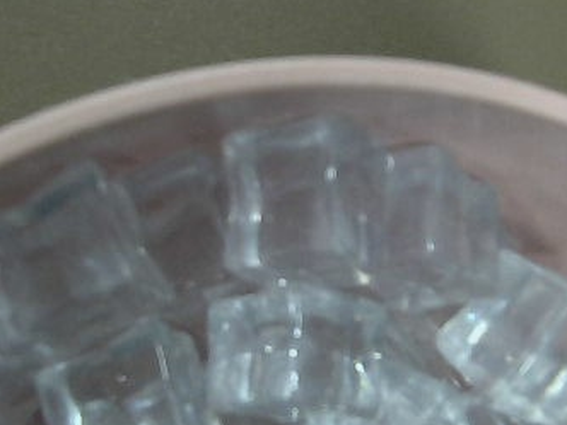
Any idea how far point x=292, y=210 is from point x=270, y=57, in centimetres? The Euclidean distance from point x=292, y=210 to point x=270, y=57 measures 7.6 cm.
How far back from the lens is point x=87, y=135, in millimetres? In this image, the depth of point x=87, y=135 is roughly 109 mm.
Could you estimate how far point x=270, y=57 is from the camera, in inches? The distance between the lens and point x=270, y=57 is 7.6 in.
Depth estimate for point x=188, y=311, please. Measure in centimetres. In this image, the depth of point x=188, y=311 is roughly 13.2 cm.
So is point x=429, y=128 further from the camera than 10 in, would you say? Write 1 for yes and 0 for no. 0
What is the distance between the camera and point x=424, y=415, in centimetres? The range from the camera to point x=424, y=415 is 14.1 cm.
